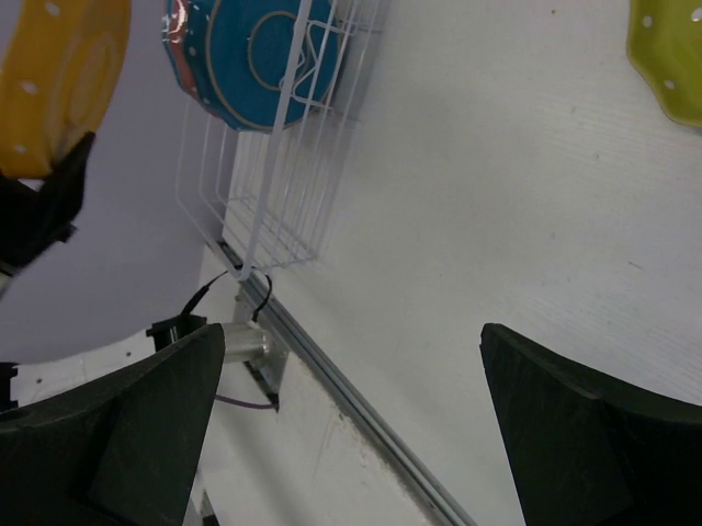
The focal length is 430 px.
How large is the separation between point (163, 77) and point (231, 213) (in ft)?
0.842

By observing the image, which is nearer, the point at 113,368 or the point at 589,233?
the point at 589,233

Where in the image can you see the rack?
(269, 209)

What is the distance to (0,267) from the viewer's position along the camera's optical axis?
13.37 inches

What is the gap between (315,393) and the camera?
1.934 feet

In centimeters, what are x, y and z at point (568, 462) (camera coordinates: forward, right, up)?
(8.8, 4.4, -4.1)

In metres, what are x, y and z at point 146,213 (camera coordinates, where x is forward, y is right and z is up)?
(0.813, -0.398, 0.100)

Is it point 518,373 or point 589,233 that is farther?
point 589,233

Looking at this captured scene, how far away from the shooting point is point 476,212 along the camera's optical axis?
38.8cm

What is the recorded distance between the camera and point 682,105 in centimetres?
25.3

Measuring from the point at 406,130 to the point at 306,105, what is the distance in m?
0.112

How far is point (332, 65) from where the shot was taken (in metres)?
0.515

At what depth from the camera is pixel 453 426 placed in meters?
0.408

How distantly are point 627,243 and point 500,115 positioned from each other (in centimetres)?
15.1

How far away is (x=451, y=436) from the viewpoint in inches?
16.11

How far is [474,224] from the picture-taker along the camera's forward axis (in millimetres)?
390

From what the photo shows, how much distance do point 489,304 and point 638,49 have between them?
21.0 centimetres

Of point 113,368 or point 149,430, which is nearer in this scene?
point 149,430
